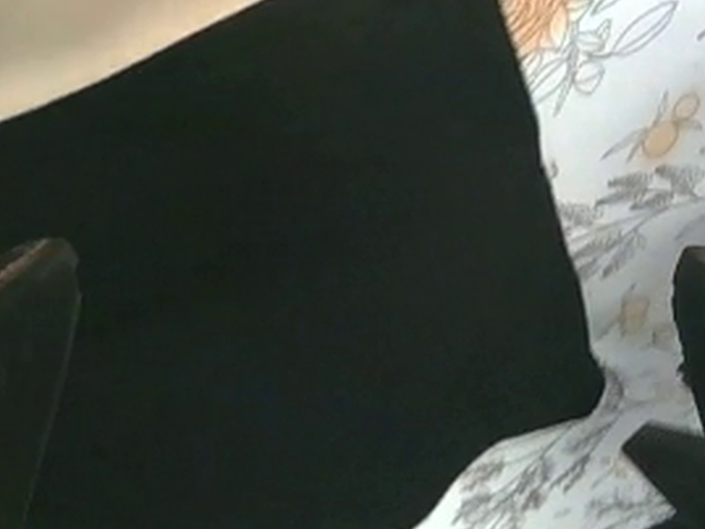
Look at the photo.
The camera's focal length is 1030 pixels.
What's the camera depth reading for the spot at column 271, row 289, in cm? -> 24.6 cm, roughly.
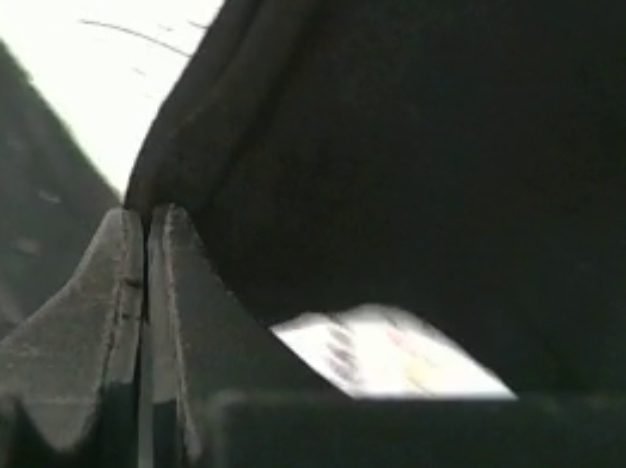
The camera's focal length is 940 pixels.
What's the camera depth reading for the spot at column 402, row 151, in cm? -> 18.5 cm, roughly.
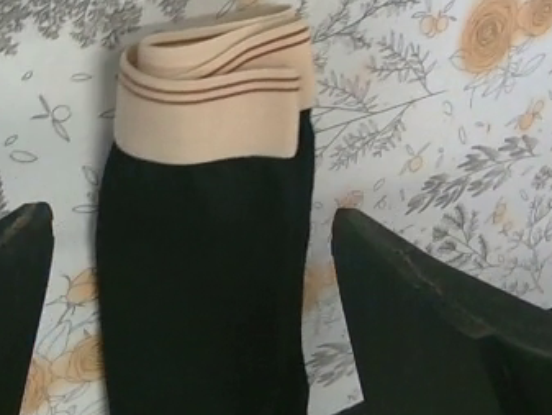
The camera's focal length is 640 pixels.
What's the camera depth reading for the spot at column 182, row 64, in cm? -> 21.7 cm, roughly.
